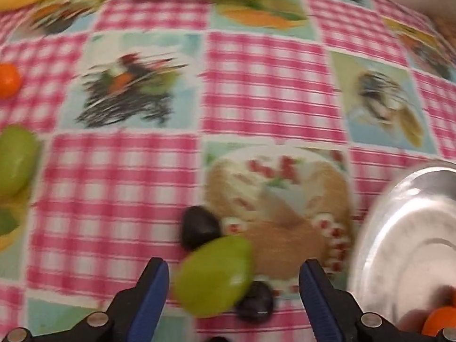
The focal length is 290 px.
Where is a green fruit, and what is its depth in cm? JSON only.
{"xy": [214, 277], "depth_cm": 14.6}
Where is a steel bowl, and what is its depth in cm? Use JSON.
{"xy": [436, 230], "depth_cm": 21.1}
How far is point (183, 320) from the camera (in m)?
0.167
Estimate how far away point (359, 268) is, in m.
0.160
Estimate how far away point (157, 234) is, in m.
0.186
